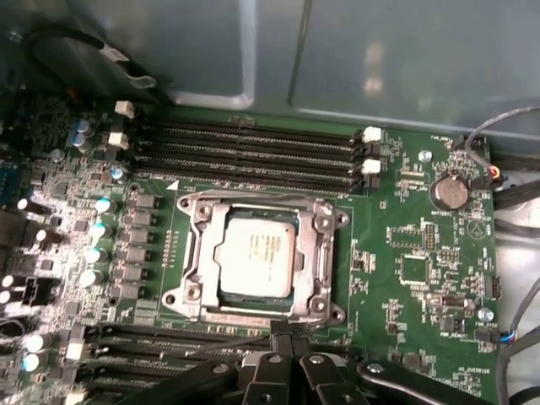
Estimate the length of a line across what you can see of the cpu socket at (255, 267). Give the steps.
Real size ≈ 7.5 cm
Opposite edges: (252, 325), (260, 193)
Size in pixels = sqrt((260 - 252)^2 + (325 - 193)^2) = 132 px
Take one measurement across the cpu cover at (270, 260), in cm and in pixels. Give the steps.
Real size ≈ 8.4 cm
Opposite edges: (185, 254), (332, 265)
Size in pixels = sqrt((332 - 185)^2 + (265 - 254)^2) = 147 px
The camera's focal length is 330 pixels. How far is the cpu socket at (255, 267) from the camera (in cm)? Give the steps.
Distance from the camera = focal length * real size / size in pixels = 330 * 7.5 / 132 = 18.8 cm
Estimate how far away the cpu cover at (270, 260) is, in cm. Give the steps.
Distance from the camera = focal length * real size / size in pixels = 330 * 8.4 / 147 = 18.9 cm
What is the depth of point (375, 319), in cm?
19.0
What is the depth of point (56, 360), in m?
0.178
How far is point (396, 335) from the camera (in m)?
0.189
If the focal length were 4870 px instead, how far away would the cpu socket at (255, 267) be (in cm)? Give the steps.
Distance from the camera = focal length * real size / size in pixels = 4870 * 7.5 / 132 = 276.7 cm
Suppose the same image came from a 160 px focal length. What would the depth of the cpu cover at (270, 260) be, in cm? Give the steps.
Distance from the camera = focal length * real size / size in pixels = 160 * 8.4 / 147 = 9.1 cm
